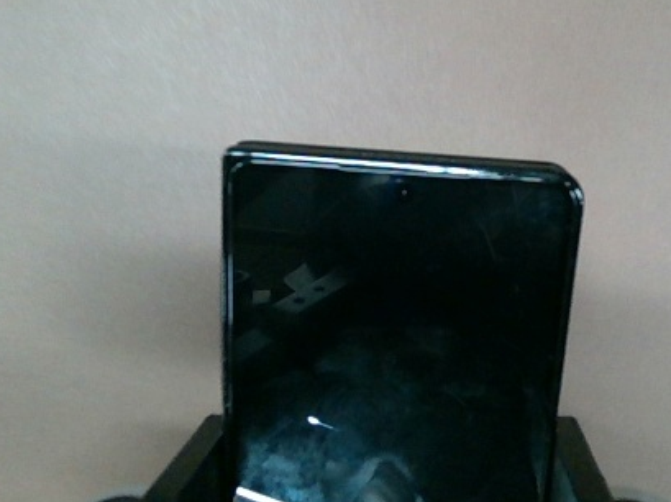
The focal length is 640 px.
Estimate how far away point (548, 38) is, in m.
0.20
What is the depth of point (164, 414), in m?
0.20
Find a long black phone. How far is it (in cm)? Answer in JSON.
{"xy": [399, 282], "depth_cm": 12.5}
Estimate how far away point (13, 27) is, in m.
0.18
